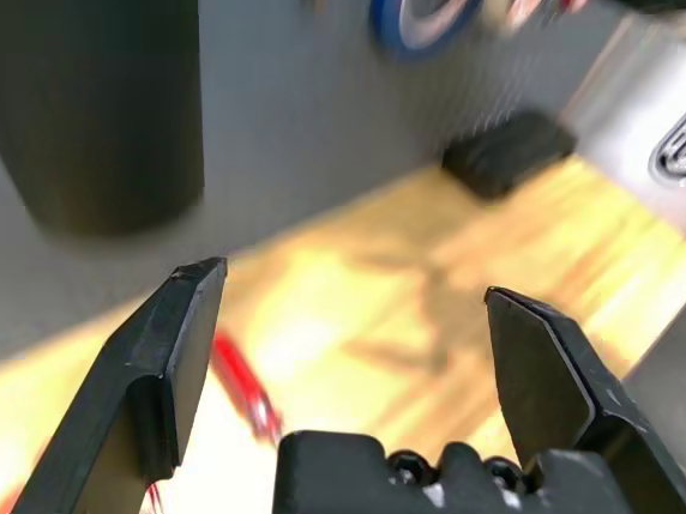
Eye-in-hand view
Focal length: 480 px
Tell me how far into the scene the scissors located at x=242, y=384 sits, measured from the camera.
347 mm, roughly.
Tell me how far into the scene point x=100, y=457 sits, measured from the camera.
66 mm, roughly.
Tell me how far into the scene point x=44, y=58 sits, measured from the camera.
109 mm, roughly.
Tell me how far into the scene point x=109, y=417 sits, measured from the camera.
71 mm, roughly.
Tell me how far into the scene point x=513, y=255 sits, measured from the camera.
462 mm, roughly.
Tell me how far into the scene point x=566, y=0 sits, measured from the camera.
482 mm, roughly.
